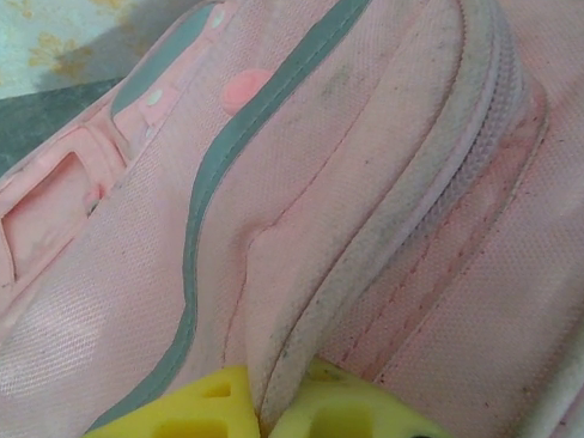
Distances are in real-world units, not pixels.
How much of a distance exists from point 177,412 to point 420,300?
4.7 cm

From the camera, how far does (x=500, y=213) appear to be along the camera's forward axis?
0.297 feet

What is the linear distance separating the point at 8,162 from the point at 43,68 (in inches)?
3.62

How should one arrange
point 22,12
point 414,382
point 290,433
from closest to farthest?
point 290,433
point 414,382
point 22,12

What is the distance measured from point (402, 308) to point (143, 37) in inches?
15.35

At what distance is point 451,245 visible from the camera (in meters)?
0.089

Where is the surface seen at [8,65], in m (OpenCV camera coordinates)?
(-0.257, -0.140, 0.409)

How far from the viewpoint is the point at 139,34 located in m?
0.398

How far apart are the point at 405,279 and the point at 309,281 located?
2.1cm

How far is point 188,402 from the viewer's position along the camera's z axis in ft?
0.242

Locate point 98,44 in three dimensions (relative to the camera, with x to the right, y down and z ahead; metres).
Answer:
(-0.171, -0.154, 0.403)

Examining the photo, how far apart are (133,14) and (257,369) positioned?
381 mm

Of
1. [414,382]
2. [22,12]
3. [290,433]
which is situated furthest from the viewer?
[22,12]

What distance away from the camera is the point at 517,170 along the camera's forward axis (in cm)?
9.3

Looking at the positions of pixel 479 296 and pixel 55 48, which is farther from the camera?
pixel 55 48

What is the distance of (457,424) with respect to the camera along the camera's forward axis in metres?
0.083

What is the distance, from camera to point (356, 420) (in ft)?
0.235

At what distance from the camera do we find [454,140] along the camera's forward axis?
80mm

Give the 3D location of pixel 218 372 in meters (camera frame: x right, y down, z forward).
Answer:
(-0.013, 0.027, 0.083)

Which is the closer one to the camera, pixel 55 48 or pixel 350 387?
pixel 350 387

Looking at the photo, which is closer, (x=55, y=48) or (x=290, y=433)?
(x=290, y=433)

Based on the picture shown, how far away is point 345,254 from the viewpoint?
0.256 feet
